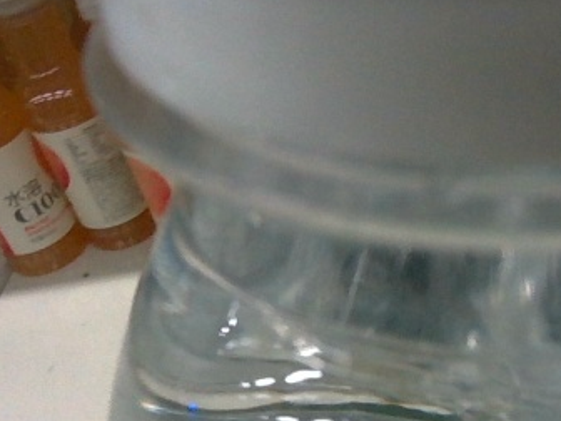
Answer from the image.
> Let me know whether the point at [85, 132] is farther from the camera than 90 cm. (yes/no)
No
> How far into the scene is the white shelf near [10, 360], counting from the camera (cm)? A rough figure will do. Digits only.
44
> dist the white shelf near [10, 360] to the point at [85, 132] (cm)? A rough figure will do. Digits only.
16
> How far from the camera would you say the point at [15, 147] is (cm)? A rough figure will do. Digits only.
47
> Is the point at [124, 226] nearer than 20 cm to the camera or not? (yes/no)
No
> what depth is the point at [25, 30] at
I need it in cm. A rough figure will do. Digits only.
44
